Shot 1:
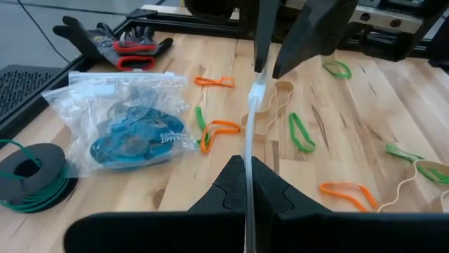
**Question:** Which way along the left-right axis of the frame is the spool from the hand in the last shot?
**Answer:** left

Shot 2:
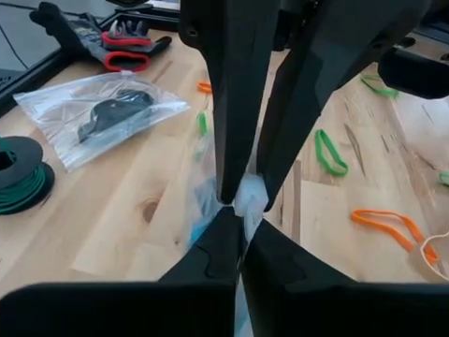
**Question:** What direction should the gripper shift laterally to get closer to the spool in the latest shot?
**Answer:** left

